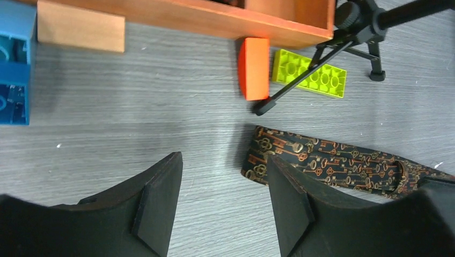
Are you pointing at the orange block closely enough that the miss is under 1.8 centimetres?
No
Would the hand remain short of the orange block following a 20 centimetres forward move along its axis?
No
